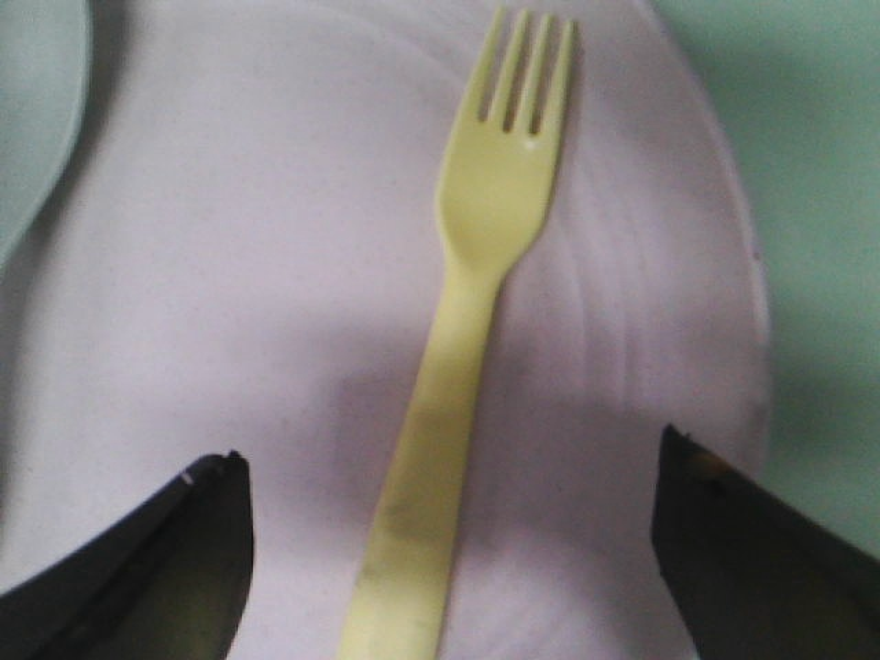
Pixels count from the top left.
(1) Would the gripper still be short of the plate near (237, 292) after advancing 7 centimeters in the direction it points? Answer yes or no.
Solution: no
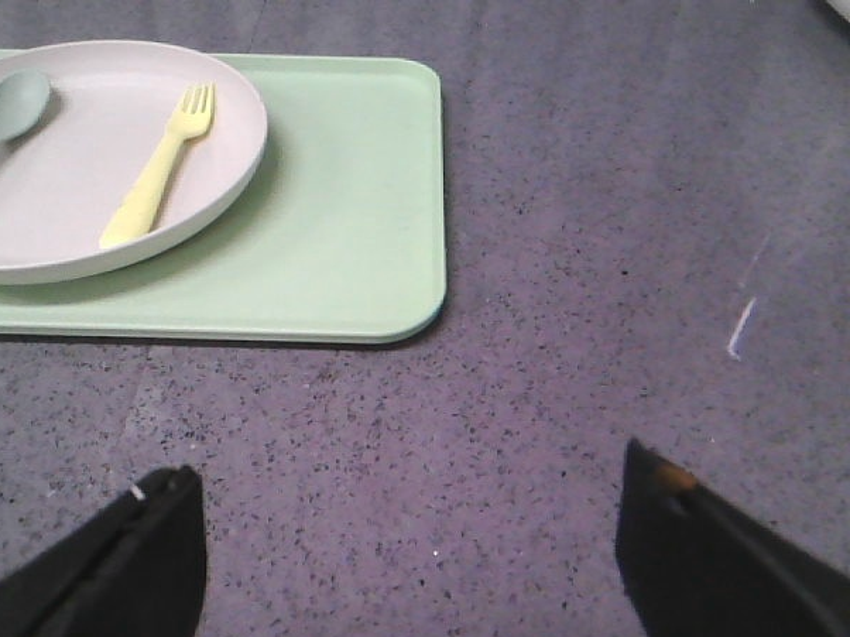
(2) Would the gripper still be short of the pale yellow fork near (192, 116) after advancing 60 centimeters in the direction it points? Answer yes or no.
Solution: no
